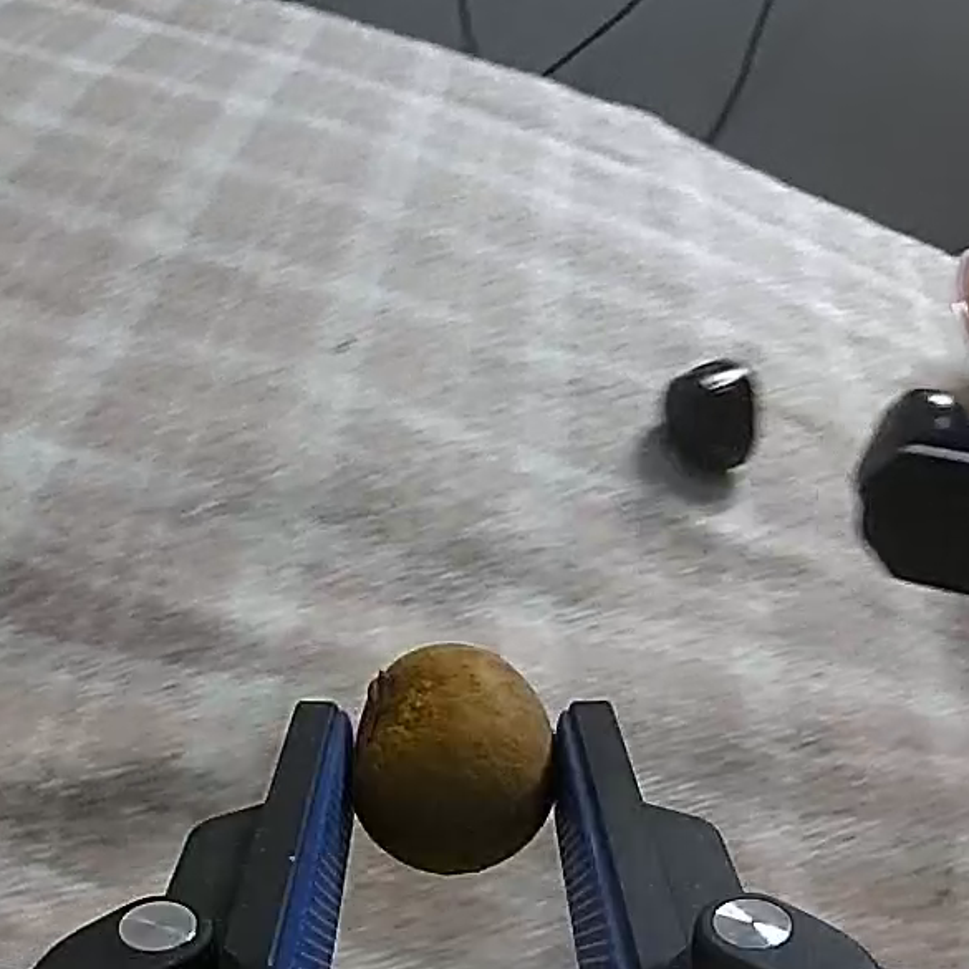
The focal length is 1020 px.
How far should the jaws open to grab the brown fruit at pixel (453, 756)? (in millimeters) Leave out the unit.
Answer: 23
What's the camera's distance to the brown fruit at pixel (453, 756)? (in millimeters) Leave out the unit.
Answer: 110
